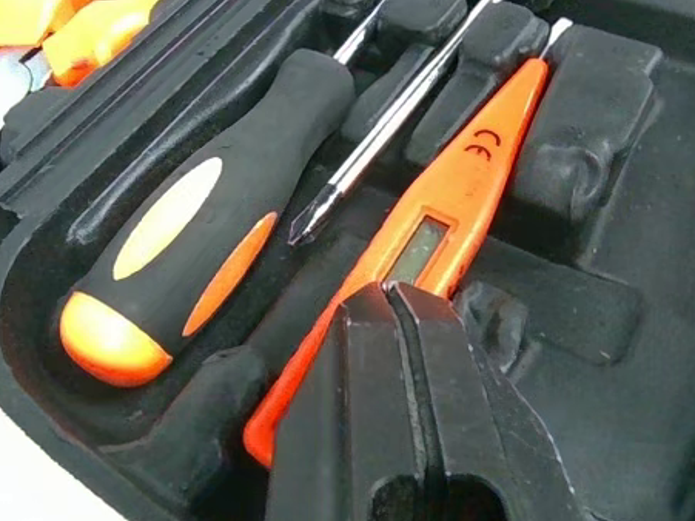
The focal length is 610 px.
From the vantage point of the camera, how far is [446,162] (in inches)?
4.42

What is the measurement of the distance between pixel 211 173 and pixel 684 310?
0.288 feet

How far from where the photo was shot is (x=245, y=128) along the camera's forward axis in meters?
0.12

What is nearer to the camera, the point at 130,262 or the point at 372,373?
the point at 372,373

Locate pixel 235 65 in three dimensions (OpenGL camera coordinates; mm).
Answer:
(-23, 40, -125)

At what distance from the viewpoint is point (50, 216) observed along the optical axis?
0.10m

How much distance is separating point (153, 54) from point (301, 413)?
0.09 meters

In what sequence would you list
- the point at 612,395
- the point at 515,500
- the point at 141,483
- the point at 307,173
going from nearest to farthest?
the point at 515,500, the point at 141,483, the point at 612,395, the point at 307,173

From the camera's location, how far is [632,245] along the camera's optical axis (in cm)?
11.5

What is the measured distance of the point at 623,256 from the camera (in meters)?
0.11

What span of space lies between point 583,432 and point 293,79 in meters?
0.08

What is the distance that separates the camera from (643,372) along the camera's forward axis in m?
0.10

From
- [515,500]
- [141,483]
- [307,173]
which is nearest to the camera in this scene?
[515,500]

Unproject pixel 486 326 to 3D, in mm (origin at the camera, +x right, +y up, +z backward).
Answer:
(24, -11, -105)

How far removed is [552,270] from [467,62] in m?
0.05

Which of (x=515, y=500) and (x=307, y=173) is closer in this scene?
(x=515, y=500)

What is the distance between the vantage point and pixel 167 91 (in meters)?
0.12

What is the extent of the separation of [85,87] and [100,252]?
0.111ft

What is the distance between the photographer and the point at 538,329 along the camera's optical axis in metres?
0.11

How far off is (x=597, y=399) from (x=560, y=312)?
0.02 m

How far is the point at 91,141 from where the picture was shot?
111 mm

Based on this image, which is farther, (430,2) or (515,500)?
(430,2)

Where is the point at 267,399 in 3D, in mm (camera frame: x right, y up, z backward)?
(-13, -22, -95)
